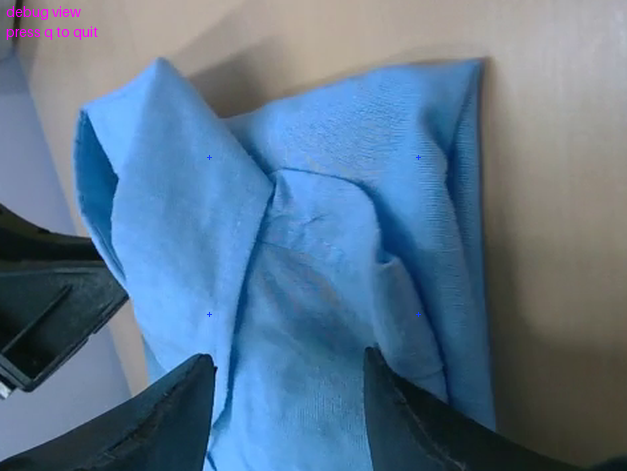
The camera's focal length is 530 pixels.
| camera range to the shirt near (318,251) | 142 mm |
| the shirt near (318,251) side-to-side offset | 8 mm to the right |
